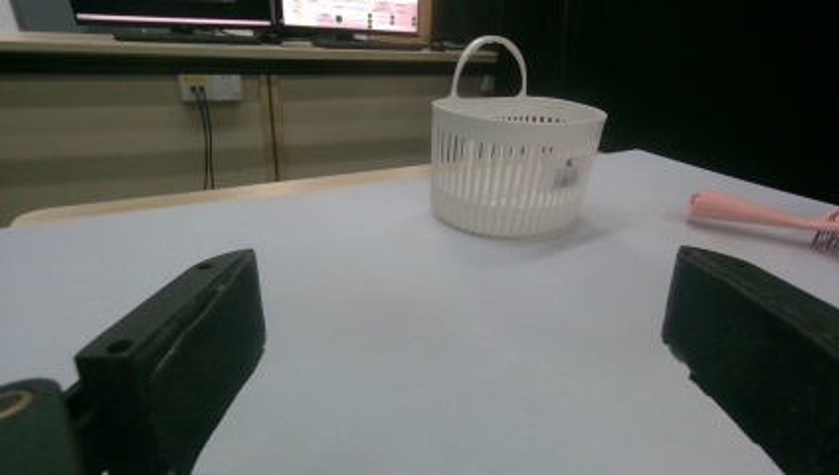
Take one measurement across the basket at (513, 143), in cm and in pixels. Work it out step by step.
Actual span ≈ 13.8 cm
Edge pixels: (433, 119), (590, 165)
Span in the image = sqrt((590 - 433)^2 + (165 - 119)^2) = 164 px
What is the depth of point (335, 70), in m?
1.416
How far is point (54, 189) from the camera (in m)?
1.204
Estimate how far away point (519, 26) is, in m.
1.582
